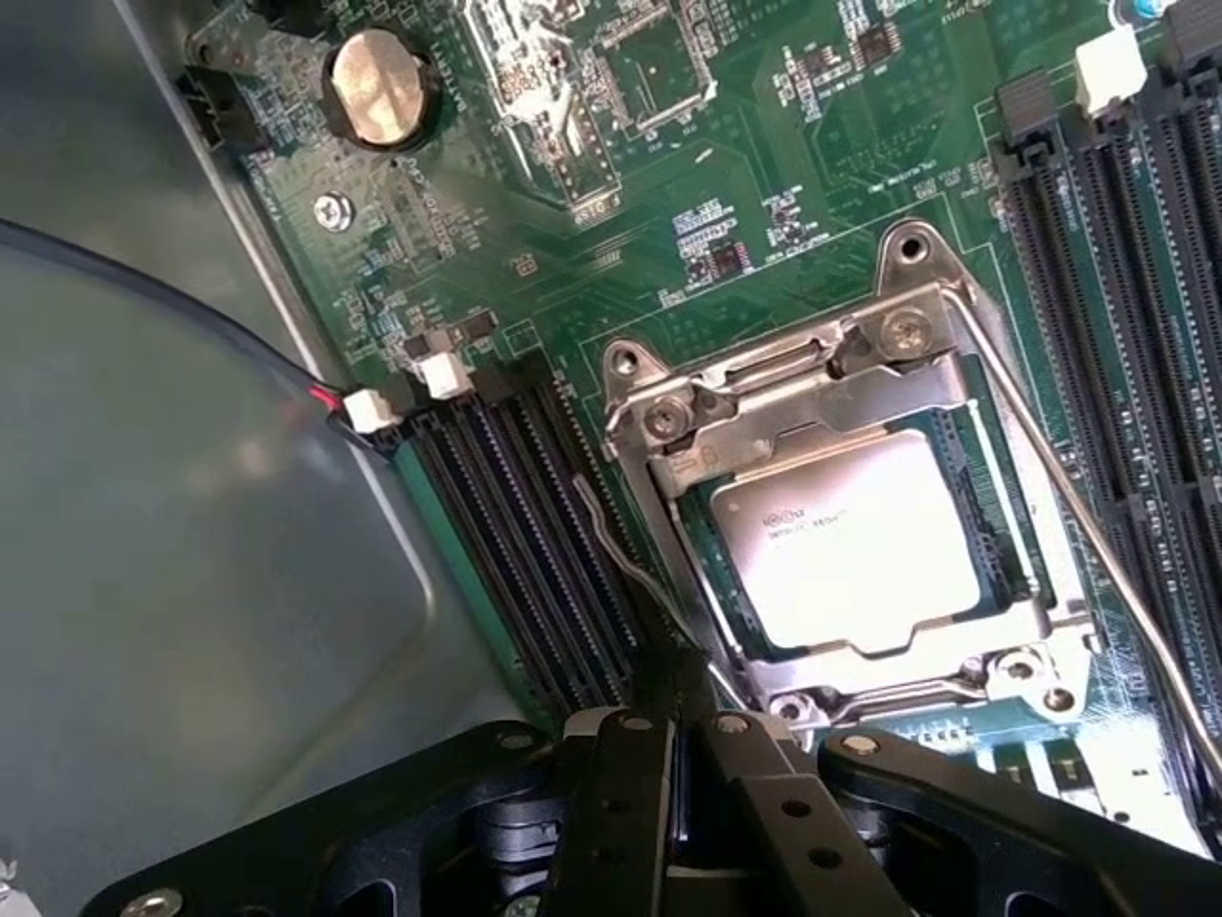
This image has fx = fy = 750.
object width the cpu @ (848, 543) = 4.3 centimeters
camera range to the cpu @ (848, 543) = 14.4 centimeters
